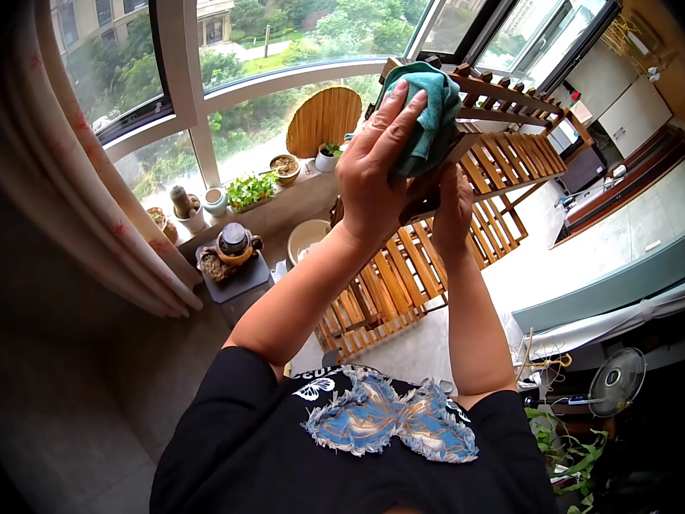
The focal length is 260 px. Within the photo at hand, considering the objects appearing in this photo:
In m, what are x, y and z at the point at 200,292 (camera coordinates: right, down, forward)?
(-0.783, 0.197, 1.297)

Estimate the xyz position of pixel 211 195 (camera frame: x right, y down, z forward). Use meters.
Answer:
(-0.577, -0.269, 1.038)

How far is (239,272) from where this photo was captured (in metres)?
1.024

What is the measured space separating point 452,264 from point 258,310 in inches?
9.76

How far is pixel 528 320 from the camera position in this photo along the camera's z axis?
1741mm

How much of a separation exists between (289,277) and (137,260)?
798mm

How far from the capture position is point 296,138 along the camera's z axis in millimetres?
1137

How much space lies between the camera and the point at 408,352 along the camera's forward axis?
4.973 feet

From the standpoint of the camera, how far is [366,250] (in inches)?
11.24

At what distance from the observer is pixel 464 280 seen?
0.998ft

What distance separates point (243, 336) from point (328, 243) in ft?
0.530

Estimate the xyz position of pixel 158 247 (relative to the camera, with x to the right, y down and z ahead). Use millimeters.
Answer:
(-757, -35, 885)

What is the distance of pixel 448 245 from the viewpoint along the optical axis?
30.0 centimetres

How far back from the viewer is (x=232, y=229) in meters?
0.872

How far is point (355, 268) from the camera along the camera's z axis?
0.291 metres
